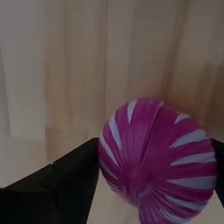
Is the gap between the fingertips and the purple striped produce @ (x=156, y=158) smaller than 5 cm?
yes
